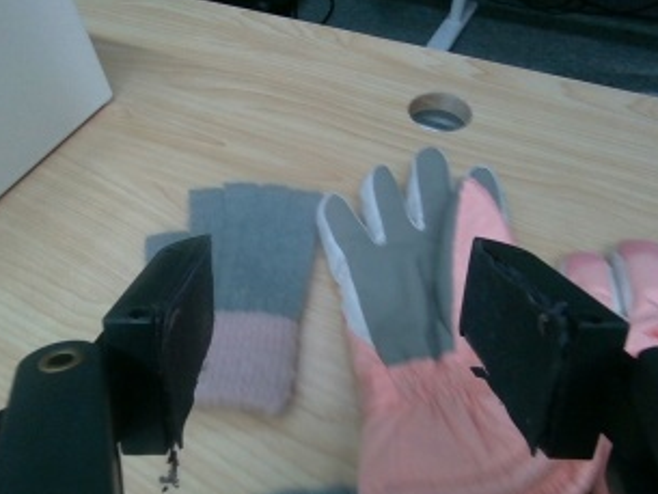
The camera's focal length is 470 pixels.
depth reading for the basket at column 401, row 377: Not in the image.
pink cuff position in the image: column 251, row 365
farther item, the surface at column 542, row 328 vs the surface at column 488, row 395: The surface at column 488, row 395.
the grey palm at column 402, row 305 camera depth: 24.0 cm.
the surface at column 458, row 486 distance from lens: 18.1 cm.
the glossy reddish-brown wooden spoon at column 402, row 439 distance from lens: Not in view.
